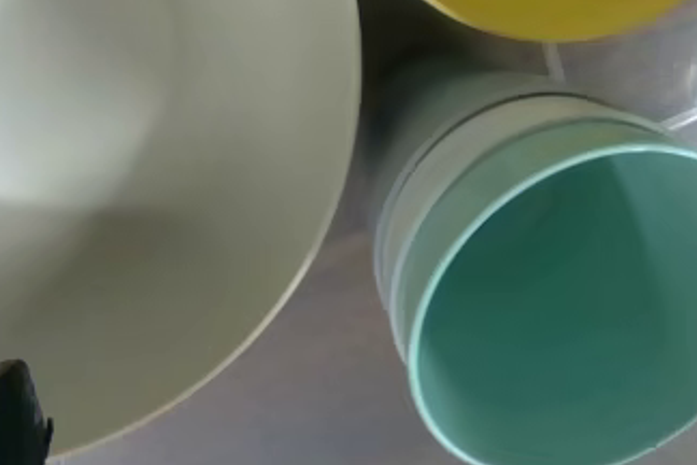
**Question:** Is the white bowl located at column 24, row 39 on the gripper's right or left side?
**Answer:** left

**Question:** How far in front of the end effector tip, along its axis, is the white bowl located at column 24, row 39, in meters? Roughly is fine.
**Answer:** 0.12

